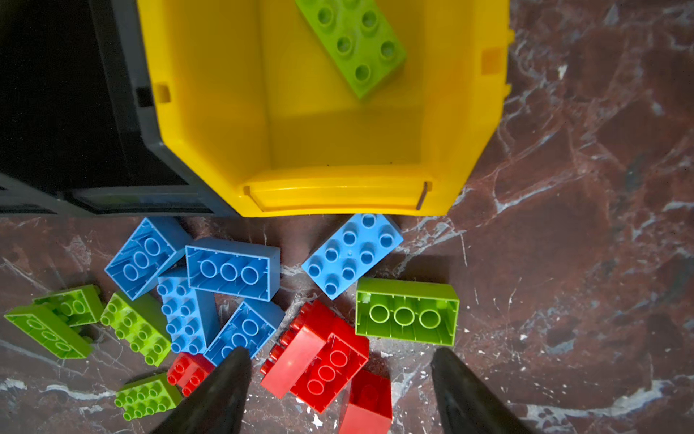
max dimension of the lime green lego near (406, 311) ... 6.5 cm
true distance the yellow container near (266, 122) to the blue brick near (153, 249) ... 12.6 cm
